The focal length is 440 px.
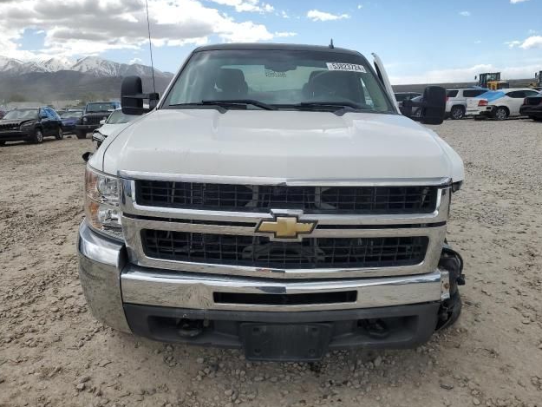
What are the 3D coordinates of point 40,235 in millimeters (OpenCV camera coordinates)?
(-2810, 391, 5370)

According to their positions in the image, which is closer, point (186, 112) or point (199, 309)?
point (199, 309)

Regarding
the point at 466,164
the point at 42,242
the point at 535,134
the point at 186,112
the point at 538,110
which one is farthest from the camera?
the point at 538,110

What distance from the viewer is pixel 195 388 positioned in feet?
8.45

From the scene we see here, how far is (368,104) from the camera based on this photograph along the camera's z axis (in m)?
3.49

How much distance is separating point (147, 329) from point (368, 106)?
7.56 feet

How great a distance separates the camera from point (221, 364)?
110 inches

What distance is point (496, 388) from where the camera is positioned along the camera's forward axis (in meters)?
2.58

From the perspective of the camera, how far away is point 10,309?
3.49m

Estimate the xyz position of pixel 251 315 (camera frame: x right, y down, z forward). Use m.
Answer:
(-0.09, 0.56, 2.18)

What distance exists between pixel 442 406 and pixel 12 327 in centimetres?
295

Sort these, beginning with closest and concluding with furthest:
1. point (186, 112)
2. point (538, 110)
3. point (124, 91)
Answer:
point (186, 112)
point (124, 91)
point (538, 110)

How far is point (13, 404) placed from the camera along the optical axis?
2424mm

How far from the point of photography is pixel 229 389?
2575 mm

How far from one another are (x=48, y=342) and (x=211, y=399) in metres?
1.31

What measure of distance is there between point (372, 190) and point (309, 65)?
1.91 meters

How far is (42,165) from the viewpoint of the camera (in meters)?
11.9

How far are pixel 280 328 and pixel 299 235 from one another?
1.63 feet

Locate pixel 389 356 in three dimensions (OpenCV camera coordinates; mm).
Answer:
(783, 1006, 2894)

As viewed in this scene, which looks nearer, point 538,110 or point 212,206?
point 212,206

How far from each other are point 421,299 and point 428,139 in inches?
34.8

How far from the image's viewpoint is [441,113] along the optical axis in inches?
146

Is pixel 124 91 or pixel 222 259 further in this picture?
pixel 124 91
